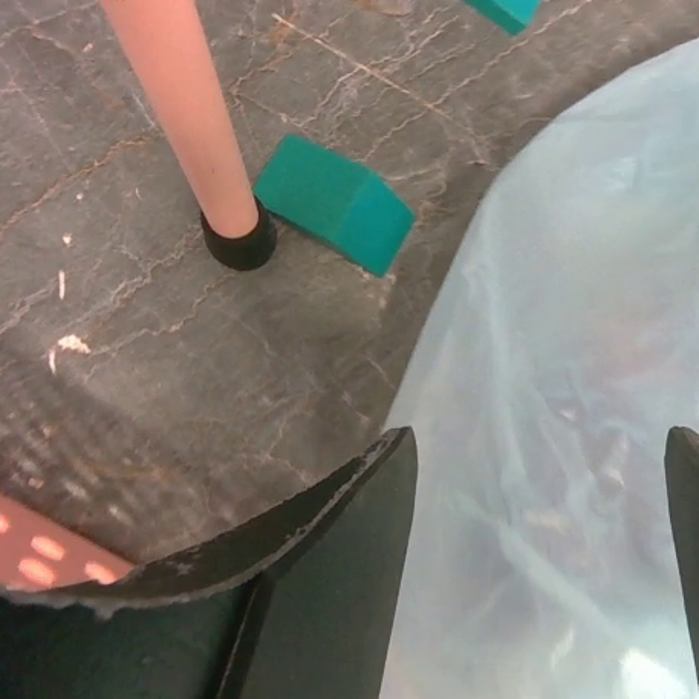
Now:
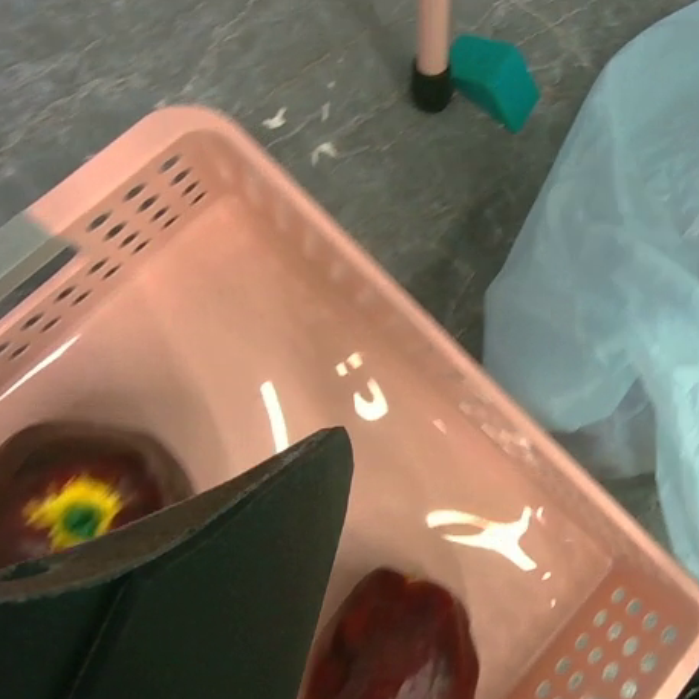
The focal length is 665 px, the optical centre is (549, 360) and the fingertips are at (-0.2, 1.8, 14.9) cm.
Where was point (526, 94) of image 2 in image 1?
[392, 221]
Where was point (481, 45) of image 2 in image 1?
[315, 163]
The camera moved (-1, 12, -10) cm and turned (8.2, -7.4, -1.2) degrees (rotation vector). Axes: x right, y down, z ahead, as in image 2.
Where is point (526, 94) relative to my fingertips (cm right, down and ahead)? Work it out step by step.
Match in image 1: (392, 221)
Lens distortion: small
Corrected for the turn = (392, 221) rotated by (-8.2, 7.4, 1.2) degrees = (485, 318)
Shift in y = 318 − 94 = 224 px
Pixels from centre = 318 − 360 = -42 px
Depth = (focal length × move down − pixels from centre × move ahead) / shift = (665 × 12 − (-42) × (-10)) / 224 = (7980 − 420) / 224 = 7560 / 224 = 33.8 cm
Right of the camera = (x − centre x) × depth / focal length = (526 − 549) × 33.8 / 665 = -1.2 cm
Down from the camera = (y − centre y) × depth / focal length = (94 − 360) × 33.8 / 665 = -13.5 cm
Offset = (right, down, depth) − fingertips = (-1.2, -13.5, 33.8) − (-0.2, 1.8, 14.9) = (-1.0, -15.3, 18.9) cm
Between the fingers? no
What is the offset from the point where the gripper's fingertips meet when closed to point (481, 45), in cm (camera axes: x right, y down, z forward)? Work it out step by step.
Match in image 1: (315, 163)
Lens distortion: small
Corrected for the turn = (315, 163) rotated by (-8.2, 7.4, 1.2) degrees = (416, 264)
Shift in y = 264 − 45 = 219 px
Pixels from centre = 264 − 360 = -96 px
Depth = (focal length × move down − pixels from centre × move ahead) / shift = (665 × 12 − (-96) × (-10)) / 219 = (7980 − 960) / 219 = 7020 / 219 = 32.1 cm
Right of the camera ≈ -3.3 cm
Down from the camera ≈ -15.4 cm
Offset = (right, down, depth) − fingertips = (-3.3, -15.4, 32.1) − (-0.2, 1.8, 14.9) = (-3.1, -17.2, 17.2) cm
Between the fingers? no
